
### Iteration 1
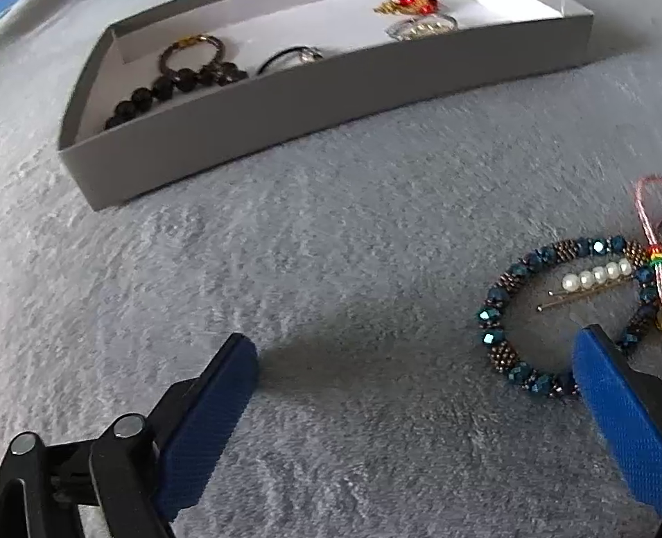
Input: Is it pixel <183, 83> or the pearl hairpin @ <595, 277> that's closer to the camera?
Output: The closer one is the pearl hairpin @ <595, 277>.
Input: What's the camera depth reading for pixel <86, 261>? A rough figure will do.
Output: Its depth is about 16 cm.
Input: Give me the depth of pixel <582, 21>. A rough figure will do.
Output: 18 cm, roughly.

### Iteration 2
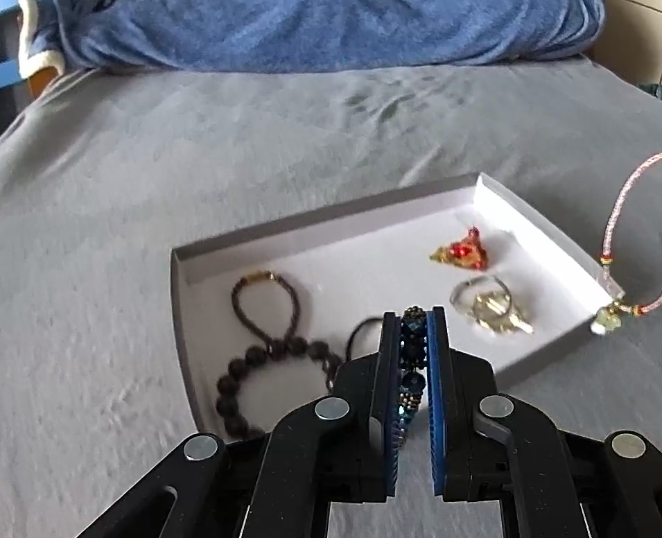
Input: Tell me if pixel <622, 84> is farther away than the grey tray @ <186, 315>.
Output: Yep.
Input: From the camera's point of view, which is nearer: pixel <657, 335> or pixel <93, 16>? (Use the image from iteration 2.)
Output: Pixel <657, 335> sits closer.
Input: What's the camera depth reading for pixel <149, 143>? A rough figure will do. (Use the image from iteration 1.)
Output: 16 cm.
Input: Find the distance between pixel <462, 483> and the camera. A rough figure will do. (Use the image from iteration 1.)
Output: Depth: 10 cm.
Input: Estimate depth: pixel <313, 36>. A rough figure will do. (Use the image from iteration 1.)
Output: 26 cm from the camera.
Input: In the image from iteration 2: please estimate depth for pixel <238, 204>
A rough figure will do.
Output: I'd estimate 42 cm.
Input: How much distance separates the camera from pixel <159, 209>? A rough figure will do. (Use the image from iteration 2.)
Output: I'd estimate 42 cm.
